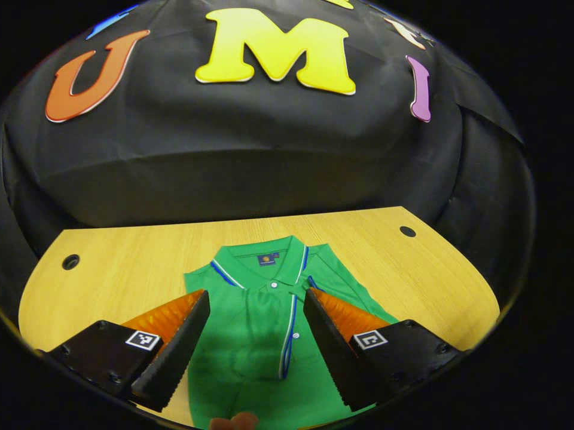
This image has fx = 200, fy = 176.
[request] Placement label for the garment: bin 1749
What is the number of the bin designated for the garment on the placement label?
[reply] The designated bin number is 1749.
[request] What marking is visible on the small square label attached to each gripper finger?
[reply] Each label bears a black-and-white, blocky square pattern resembling a fiducial marker.
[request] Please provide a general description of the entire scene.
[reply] A green collared shirt with white and blue trim lies on a light wooden table, with the two fingers of a gripper extending over it. Behind the table hangs a black covering decorated with large, colourful letters.
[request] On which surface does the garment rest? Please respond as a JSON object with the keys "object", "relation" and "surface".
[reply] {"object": "garment", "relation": "on", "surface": "wooden table"}
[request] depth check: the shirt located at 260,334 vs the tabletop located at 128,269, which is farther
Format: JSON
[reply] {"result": "tabletop"}
